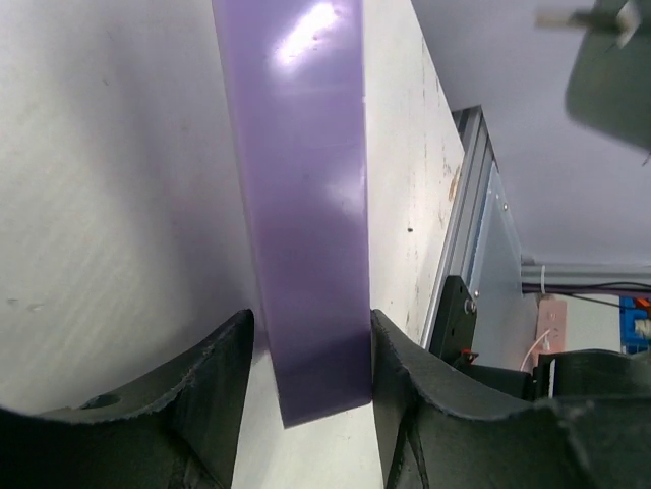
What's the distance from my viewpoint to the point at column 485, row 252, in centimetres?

Estimated at 43.5 cm.

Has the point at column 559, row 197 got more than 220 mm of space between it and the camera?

yep

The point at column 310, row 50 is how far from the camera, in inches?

3.7 in from the camera.

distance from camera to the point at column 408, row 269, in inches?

Close to 11.3 in.

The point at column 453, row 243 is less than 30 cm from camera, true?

nope

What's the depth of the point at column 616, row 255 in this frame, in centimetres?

That's 54.3 cm.

